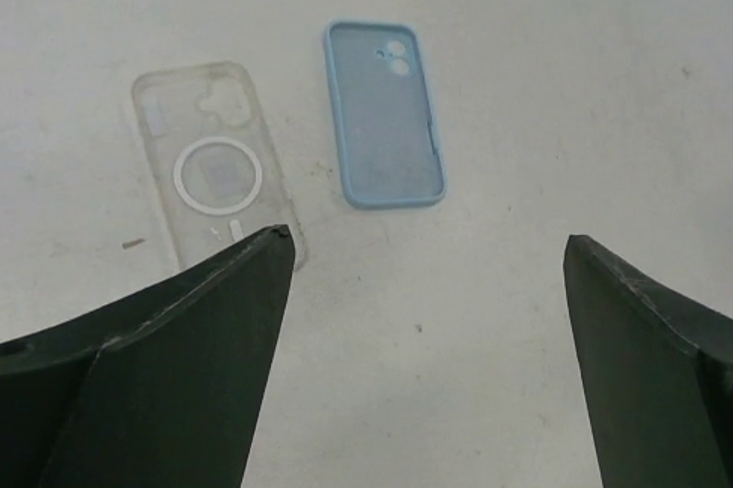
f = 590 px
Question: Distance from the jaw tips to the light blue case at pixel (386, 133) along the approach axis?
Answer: 8.8 in

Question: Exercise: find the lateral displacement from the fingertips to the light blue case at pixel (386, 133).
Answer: left: 1.7 in

